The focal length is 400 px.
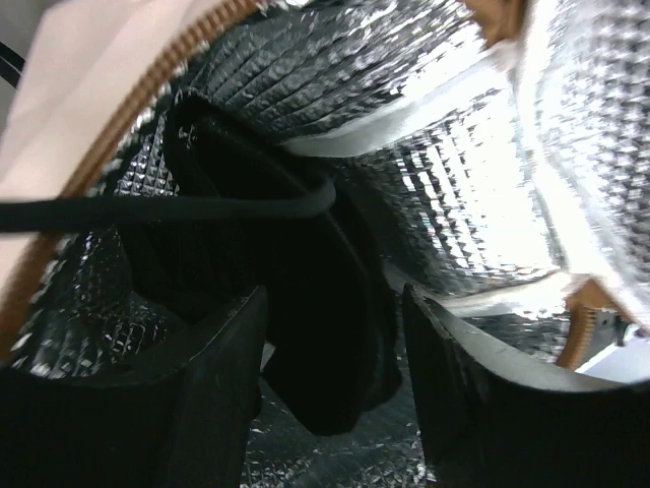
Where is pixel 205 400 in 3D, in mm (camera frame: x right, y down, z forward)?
(-26, 32, 81)

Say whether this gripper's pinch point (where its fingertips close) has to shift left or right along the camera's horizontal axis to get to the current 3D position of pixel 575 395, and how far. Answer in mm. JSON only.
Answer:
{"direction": "right", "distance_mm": 26}

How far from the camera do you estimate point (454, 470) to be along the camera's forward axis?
84mm

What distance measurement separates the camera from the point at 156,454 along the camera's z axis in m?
0.06

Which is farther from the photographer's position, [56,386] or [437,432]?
[437,432]

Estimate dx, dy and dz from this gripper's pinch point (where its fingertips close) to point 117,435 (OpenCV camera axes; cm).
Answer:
(-3.1, 0.8, -9.4)

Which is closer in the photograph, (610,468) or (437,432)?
(610,468)

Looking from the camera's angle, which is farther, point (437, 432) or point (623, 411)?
point (437, 432)

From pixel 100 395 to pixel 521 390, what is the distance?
54 mm

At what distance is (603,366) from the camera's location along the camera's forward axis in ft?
1.39

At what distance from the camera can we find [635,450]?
38mm

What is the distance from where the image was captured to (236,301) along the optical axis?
12.4 cm

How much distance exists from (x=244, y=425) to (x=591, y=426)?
95mm

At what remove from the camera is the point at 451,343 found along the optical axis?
0.09 m

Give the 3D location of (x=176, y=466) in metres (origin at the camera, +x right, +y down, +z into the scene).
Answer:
(-0.028, 0.040, 0.071)

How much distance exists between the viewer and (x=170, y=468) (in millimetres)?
70

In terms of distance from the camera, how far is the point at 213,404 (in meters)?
0.09

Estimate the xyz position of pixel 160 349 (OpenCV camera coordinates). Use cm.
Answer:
(-3.7, 2.3, 8.7)

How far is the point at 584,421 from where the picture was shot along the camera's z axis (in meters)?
0.04

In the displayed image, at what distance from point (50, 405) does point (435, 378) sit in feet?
0.27

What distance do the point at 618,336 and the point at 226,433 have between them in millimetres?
456

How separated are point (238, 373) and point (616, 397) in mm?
88

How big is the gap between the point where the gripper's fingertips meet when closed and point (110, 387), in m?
0.10

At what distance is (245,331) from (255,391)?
0.03m
